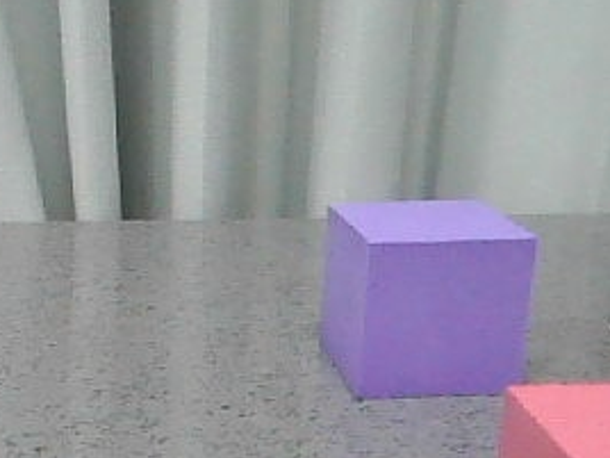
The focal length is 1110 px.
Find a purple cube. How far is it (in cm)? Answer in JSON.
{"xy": [429, 276], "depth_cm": 39.5}
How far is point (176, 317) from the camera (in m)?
0.50
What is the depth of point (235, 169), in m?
0.68
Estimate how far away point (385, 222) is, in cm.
41.8
